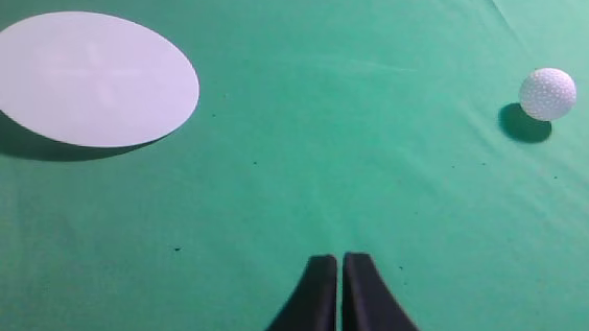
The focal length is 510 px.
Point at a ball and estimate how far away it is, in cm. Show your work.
Location: (548, 88)
Endpoints: (530, 76), (566, 113)
Size in the image = √((566 − 530)² + (113 − 76)²) = 52 px
Real size ≈ 3.7 cm
Depth = focal length × real size ÷ size in the image = 510 × 3.7 ÷ 52 = 36.3 cm
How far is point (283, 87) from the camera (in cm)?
35.7
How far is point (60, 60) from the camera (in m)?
0.308
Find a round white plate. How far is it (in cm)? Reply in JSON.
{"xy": [91, 79], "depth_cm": 30.6}
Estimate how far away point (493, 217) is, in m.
0.318
